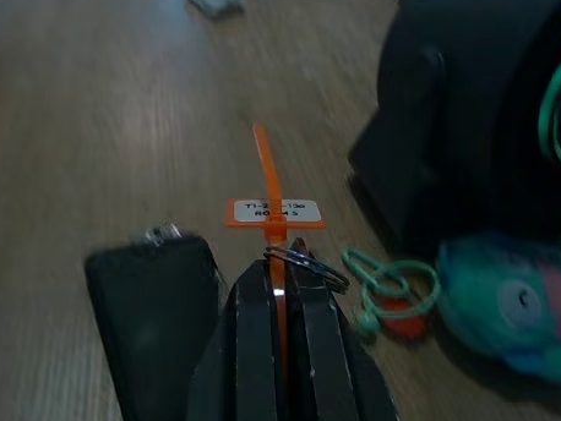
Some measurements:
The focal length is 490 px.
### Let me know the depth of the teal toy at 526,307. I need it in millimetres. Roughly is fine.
246 mm.

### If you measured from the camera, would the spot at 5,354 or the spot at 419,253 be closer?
The spot at 5,354.

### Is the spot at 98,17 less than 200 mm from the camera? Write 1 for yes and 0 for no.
0

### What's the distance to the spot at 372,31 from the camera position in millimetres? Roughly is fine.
520 mm.

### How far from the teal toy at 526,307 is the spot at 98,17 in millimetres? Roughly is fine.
404 mm.

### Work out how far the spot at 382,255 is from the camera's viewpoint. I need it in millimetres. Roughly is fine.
302 mm.

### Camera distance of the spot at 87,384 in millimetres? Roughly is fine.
210 mm.

